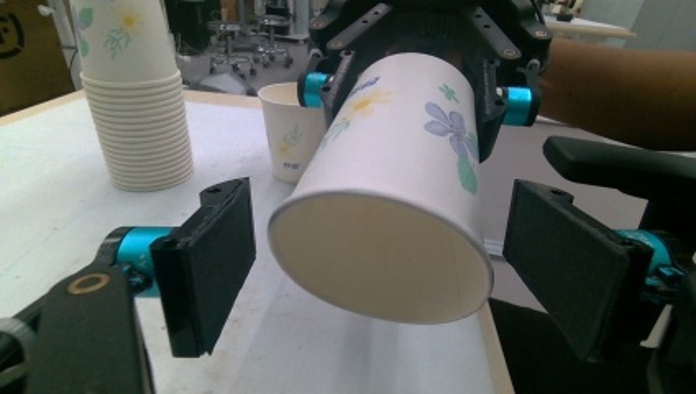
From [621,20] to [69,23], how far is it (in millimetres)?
3671

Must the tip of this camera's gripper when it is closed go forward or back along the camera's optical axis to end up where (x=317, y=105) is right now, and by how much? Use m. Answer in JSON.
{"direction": "forward", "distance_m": 0.044}

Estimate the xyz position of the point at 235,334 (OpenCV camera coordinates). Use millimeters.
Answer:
(-63, 77, 200)

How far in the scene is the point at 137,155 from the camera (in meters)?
0.296

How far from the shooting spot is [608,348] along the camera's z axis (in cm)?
7.2

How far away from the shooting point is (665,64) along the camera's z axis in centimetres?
30.0

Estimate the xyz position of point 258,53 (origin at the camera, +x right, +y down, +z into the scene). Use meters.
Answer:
(-0.886, -1.415, 3.507)

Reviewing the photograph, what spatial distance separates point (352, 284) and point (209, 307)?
0.048 meters

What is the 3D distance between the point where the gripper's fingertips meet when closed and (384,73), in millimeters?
59

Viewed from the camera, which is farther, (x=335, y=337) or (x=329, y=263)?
(x=335, y=337)

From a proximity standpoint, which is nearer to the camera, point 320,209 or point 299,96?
point 320,209

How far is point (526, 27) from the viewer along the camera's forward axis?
0.162 metres

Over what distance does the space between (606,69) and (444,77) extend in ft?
0.849

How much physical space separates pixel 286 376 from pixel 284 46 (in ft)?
13.583

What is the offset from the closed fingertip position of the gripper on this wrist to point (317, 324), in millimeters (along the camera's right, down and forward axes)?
(-28, 68, 96)

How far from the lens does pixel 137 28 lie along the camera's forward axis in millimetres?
259

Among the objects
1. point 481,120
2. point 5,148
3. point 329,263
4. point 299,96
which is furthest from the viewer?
point 5,148

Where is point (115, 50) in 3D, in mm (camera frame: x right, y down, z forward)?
(-170, -107, 258)

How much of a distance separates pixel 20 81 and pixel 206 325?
2.637 m

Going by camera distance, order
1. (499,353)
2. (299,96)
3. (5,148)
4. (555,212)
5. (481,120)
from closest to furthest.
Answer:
(555,212) → (481,120) → (299,96) → (499,353) → (5,148)

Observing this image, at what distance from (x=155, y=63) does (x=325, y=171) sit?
0.814 ft

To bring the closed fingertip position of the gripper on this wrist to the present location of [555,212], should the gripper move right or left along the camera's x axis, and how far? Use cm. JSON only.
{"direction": "right", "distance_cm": 4.1}

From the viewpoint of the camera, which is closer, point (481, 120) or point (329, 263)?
point (329, 263)

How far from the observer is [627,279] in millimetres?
67

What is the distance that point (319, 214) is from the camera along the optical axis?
0.319 ft

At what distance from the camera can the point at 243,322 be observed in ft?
0.677

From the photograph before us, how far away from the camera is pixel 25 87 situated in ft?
6.418
